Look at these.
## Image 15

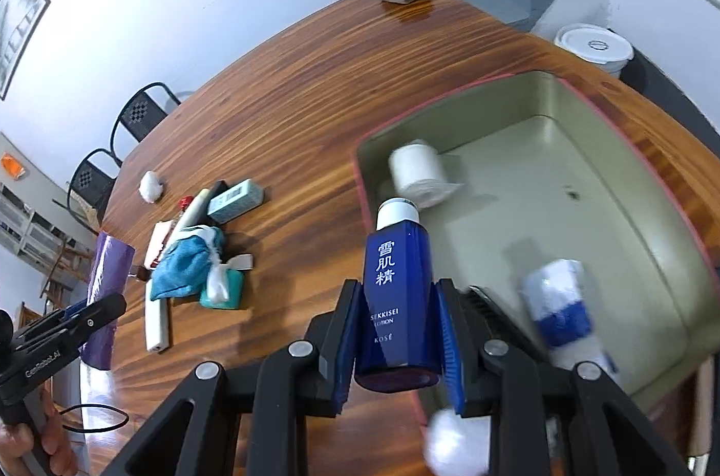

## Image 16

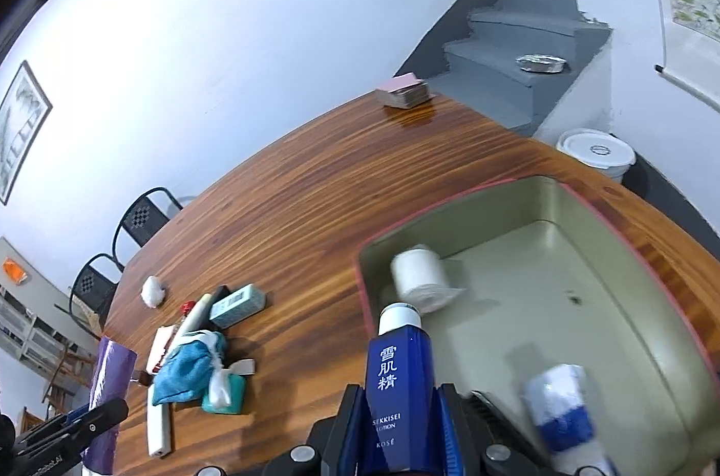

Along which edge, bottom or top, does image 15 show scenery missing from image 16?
Bottom.
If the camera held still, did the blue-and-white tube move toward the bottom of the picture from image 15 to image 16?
Yes.
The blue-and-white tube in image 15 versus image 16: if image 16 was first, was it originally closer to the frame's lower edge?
Yes.
